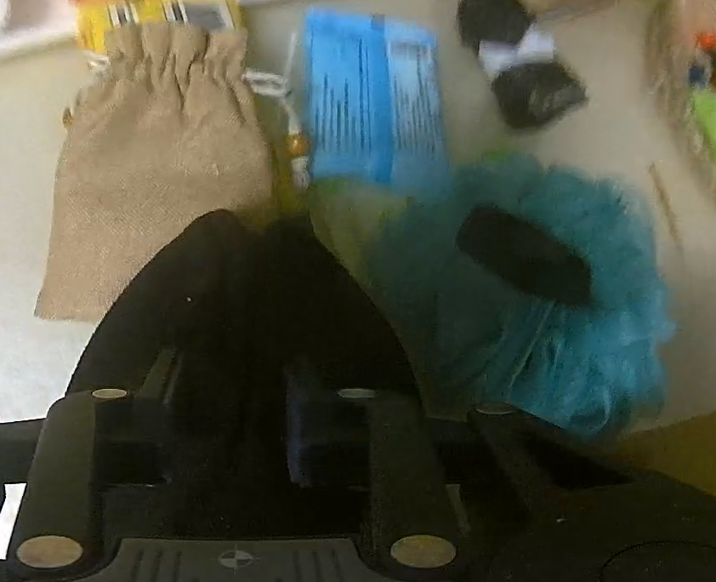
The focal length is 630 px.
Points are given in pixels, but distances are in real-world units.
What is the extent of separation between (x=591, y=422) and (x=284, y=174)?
0.170 m

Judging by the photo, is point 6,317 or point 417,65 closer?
point 6,317

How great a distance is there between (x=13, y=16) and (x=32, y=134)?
7.7 cm

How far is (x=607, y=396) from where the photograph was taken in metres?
0.207

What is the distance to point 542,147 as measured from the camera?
1.213 ft

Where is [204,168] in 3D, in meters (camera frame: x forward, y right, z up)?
(0.246, -0.062, 0.049)

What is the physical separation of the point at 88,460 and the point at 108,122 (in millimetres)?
204

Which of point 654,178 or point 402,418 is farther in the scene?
point 654,178

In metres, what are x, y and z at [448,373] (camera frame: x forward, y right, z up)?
(0.225, 0.033, -0.030)

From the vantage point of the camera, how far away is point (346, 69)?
0.331m

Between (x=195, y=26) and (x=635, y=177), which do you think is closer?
(x=195, y=26)

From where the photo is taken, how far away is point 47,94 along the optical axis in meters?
0.294

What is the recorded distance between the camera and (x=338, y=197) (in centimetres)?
30.2

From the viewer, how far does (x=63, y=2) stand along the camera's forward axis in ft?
1.008

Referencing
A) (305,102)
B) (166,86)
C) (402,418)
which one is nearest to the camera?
(402,418)

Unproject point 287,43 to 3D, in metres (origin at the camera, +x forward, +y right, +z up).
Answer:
(0.344, -0.038, 0.142)

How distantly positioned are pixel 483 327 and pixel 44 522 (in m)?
0.174

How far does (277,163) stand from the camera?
0.276m

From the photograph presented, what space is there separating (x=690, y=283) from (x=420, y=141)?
0.208 m

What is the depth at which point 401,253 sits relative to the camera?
251mm

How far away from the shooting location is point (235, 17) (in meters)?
0.304

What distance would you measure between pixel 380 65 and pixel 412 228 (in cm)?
13.2

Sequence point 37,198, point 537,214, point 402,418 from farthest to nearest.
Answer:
point 37,198, point 537,214, point 402,418
